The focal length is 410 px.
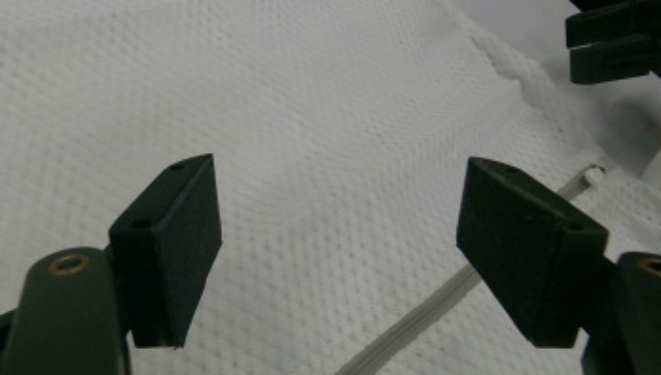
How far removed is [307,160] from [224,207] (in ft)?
0.170

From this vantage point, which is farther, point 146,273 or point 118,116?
point 118,116

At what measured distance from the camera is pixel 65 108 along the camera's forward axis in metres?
0.186

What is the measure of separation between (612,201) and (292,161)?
0.695ft

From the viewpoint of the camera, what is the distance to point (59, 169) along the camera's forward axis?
0.558ft

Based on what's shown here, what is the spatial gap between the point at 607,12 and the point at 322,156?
0.820 ft

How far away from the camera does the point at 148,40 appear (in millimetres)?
221

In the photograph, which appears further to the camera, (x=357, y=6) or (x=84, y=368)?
(x=357, y=6)

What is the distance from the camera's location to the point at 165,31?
22.9cm

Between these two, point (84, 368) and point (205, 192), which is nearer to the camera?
point (84, 368)

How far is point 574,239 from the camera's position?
0.078 metres

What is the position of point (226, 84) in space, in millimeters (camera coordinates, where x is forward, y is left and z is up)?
(224, 58, 57)

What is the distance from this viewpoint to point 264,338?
163 millimetres

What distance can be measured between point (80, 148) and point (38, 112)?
0.088 ft

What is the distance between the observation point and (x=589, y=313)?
7.9cm

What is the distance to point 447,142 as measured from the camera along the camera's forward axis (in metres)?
0.256

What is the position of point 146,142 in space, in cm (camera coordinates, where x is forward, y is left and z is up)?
(19.1, 8.7, 2.1)
